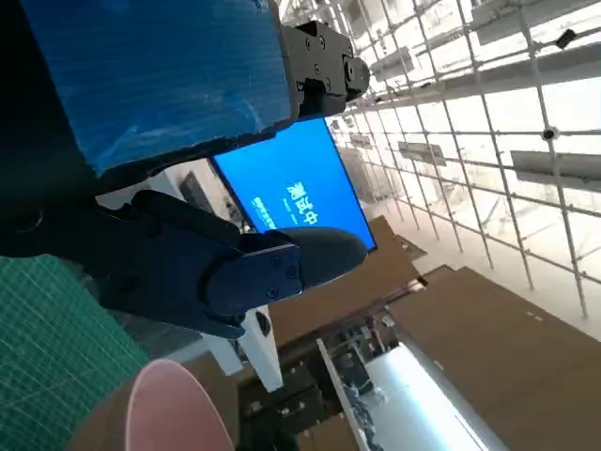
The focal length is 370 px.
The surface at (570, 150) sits 2.49 meters from the camera.
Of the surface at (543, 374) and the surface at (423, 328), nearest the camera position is the surface at (543, 374).
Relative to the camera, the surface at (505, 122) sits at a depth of 2.89 meters.
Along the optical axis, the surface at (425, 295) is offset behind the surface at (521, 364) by 0.72 meters.
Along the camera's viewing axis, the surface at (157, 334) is 1.17 meters out.
